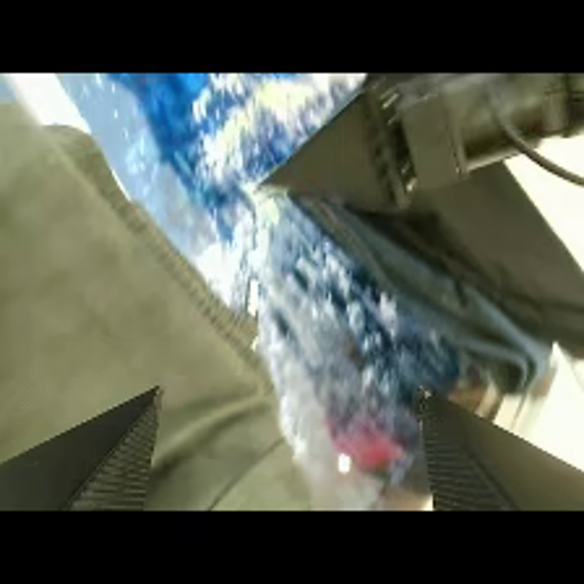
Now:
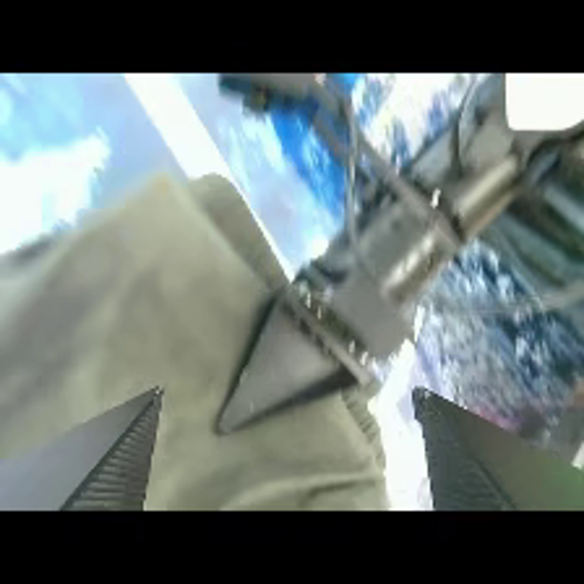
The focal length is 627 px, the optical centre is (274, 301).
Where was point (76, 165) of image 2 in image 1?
out of view
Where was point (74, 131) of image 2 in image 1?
out of view
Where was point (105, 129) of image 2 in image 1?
out of view
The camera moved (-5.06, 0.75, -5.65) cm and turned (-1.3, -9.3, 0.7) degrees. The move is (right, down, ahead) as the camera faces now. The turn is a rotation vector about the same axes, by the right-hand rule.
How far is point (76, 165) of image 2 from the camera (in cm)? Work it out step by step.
In image 1: out of view, so can't triangulate
Depth by eye ≈ 38.4 cm
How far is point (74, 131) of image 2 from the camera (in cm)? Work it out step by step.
In image 1: out of view, so can't triangulate
Depth by eye ≈ 39.0 cm
